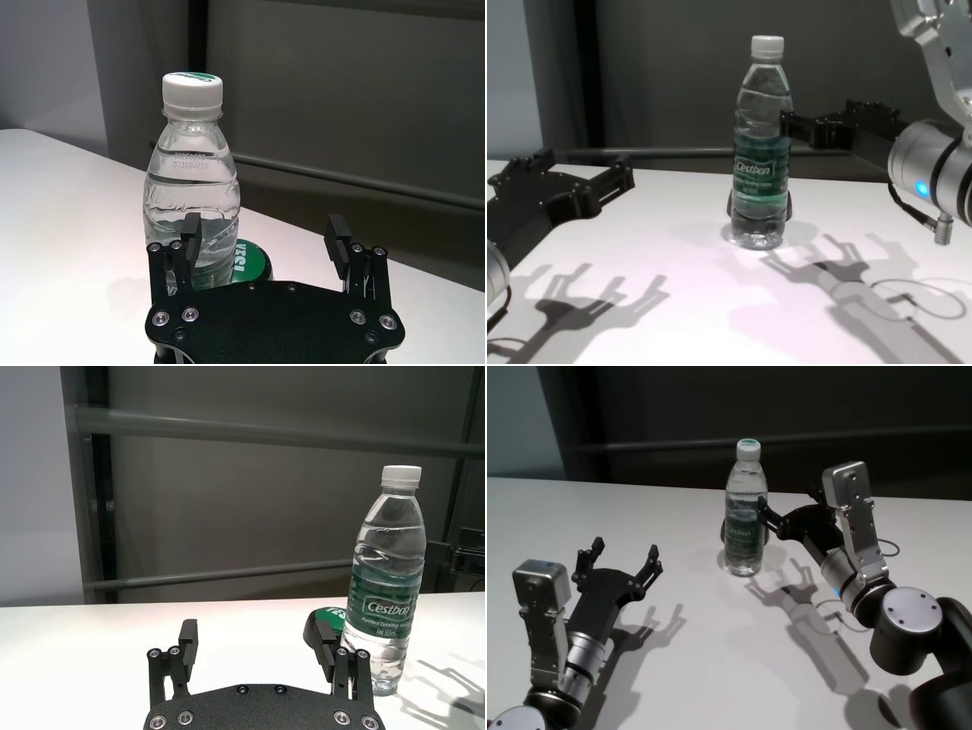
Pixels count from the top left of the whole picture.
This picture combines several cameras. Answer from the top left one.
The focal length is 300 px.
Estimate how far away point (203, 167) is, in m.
0.17
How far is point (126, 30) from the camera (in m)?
0.57
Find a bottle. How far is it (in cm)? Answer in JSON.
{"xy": [191, 188], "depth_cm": 16.6}
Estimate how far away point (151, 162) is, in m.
0.17
